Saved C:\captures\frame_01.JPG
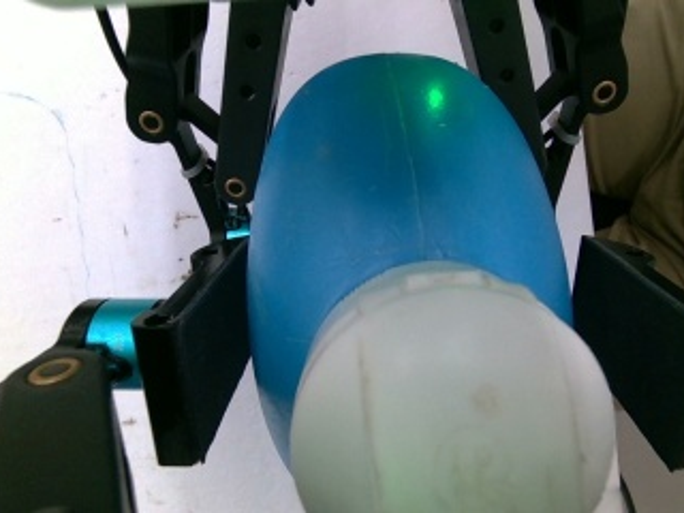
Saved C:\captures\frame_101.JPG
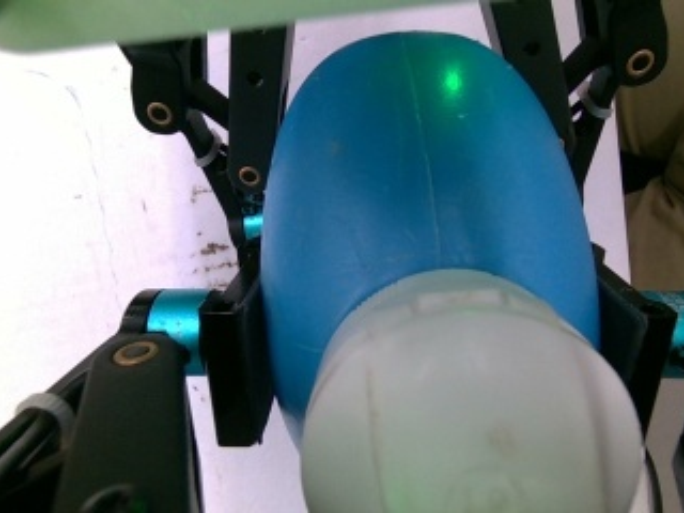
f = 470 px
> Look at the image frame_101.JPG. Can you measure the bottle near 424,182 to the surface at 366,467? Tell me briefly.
Close to 1.8 inches.
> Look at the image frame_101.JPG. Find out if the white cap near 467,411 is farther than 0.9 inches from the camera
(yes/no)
Yes
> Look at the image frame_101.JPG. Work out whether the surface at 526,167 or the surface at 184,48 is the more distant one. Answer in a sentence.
I think the surface at 184,48.
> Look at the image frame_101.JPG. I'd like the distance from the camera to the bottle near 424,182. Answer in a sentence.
Its depth is about 3.1 inches.
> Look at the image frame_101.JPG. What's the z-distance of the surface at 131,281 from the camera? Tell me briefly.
Depth: 11.2 inches.
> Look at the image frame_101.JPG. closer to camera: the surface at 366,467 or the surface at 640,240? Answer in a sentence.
The surface at 366,467 is in front.
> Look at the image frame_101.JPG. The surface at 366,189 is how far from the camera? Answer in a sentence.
That's 3.1 inches.
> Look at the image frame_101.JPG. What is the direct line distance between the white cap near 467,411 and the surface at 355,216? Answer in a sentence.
It's about 1.5 inches.
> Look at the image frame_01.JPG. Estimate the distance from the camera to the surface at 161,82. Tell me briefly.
4.8 inches, roughly.
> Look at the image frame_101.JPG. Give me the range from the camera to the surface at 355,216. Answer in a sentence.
It's about 3.1 inches away.
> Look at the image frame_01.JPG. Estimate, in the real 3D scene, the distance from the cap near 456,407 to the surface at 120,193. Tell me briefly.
10.7 inches
